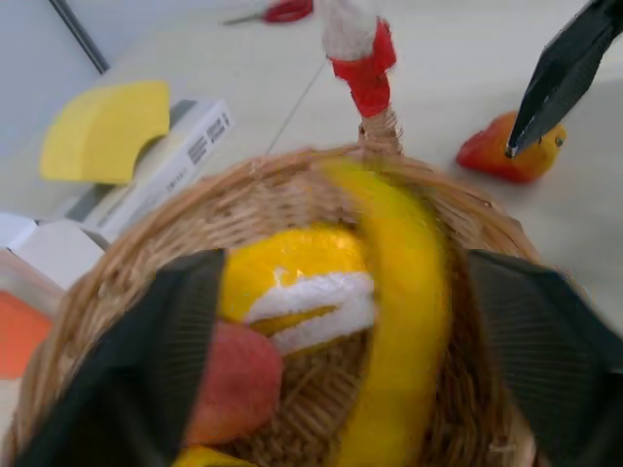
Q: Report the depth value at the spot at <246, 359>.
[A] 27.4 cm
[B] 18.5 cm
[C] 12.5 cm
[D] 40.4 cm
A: B
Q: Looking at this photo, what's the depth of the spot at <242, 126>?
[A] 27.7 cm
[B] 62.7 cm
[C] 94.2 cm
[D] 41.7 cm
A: D
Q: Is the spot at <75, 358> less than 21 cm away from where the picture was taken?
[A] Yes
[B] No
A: A
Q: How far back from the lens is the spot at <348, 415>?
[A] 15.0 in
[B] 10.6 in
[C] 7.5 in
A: C
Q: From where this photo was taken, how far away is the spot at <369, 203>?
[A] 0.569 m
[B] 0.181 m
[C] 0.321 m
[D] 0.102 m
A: B
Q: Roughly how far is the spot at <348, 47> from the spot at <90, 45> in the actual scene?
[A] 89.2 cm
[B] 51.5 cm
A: A
